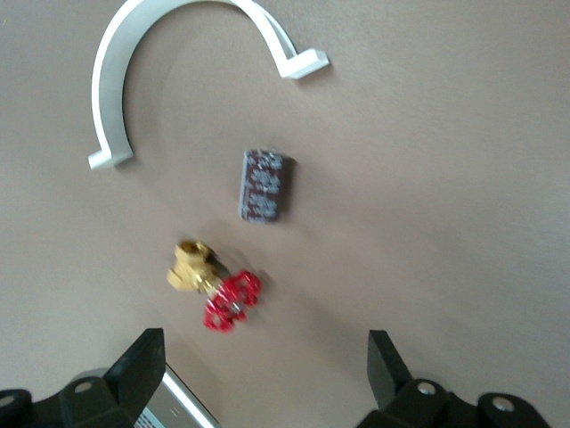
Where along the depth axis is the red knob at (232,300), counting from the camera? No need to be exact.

24 cm.

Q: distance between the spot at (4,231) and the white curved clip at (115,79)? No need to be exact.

Approximately 23 cm.

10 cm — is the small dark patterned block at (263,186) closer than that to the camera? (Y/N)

N

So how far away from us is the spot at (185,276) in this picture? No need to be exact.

Close to 27 cm.

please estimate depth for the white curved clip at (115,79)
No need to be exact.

Close to 26 cm.

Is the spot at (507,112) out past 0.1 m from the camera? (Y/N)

Y

